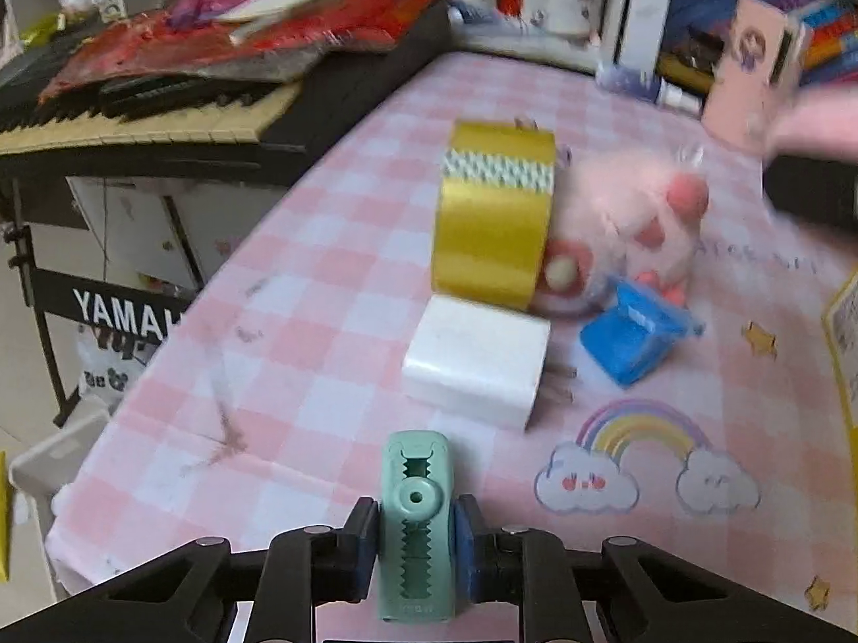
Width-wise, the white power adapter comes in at 5.1 cm.
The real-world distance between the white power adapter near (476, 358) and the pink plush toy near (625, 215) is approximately 9.0 cm.
